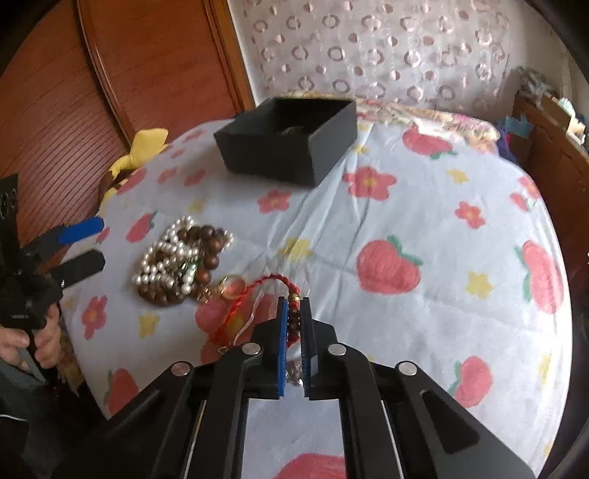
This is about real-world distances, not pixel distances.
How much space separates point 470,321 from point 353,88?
208.0 cm

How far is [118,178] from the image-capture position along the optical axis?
1.801ft

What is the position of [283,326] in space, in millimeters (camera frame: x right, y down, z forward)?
(-4, 34, 94)

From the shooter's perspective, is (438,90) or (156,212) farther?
(438,90)

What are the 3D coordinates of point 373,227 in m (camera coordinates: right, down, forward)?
(0.065, -0.017, 0.175)

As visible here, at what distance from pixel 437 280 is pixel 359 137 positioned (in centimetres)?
22.1

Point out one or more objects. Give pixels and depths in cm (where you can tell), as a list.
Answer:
- red braided bracelet (258, 291)
- wooden headboard (74, 92)
- gold ring (233, 286)
- open black box (291, 142): 18.2 cm

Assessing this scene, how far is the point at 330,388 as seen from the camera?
6.6cm

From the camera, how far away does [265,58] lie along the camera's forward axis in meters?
1.560

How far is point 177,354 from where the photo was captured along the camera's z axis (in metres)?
0.136

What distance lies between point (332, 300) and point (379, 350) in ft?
0.149

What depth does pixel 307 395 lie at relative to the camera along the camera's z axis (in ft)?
0.221

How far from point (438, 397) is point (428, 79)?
2.085m

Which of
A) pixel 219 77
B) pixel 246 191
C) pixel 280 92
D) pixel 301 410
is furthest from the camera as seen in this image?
pixel 280 92

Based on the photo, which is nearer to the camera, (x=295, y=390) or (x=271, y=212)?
(x=295, y=390)

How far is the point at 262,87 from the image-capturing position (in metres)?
1.837

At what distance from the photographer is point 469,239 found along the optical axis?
0.493 feet

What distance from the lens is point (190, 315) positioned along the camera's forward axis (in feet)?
0.508
